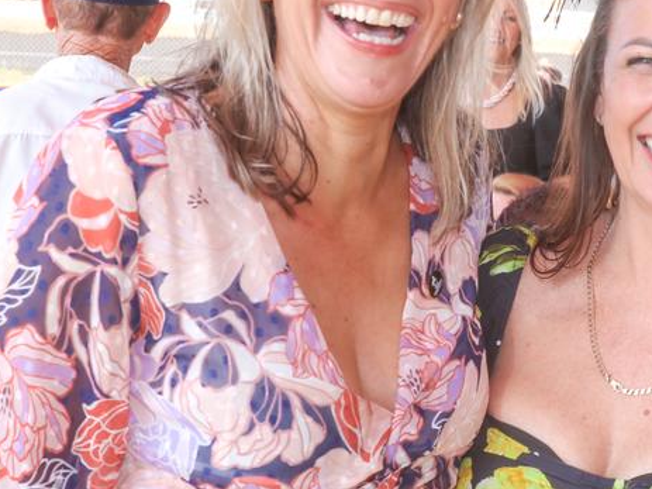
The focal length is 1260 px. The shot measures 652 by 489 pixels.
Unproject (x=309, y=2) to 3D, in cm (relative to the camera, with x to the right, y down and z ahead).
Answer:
(-2, -30, 155)

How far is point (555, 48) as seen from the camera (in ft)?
51.3

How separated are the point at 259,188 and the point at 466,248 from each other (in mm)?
375

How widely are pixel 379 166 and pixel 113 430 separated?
0.53m

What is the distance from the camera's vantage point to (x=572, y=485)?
1.64m

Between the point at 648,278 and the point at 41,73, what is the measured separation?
84.3 inches

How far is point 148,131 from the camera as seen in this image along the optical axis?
1.42 meters

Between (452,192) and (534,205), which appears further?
(534,205)

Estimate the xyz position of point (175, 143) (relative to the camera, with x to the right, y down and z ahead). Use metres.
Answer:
(-0.16, -0.11, 1.43)

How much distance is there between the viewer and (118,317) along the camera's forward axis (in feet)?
4.39

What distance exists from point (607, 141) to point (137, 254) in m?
0.80

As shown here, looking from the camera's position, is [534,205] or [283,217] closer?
[283,217]

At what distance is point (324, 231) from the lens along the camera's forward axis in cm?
158

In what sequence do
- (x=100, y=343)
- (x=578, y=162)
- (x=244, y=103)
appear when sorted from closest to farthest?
1. (x=100, y=343)
2. (x=244, y=103)
3. (x=578, y=162)

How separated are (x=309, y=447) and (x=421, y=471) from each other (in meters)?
0.22

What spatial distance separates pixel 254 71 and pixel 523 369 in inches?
22.6

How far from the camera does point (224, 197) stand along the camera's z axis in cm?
145

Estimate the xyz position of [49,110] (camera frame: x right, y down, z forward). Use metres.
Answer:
(-0.70, -0.35, 3.40)

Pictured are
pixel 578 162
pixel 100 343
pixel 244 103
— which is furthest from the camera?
pixel 578 162

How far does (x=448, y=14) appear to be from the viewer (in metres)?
1.65

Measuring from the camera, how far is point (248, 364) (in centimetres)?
139

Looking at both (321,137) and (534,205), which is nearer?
(321,137)

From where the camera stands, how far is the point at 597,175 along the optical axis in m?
1.98
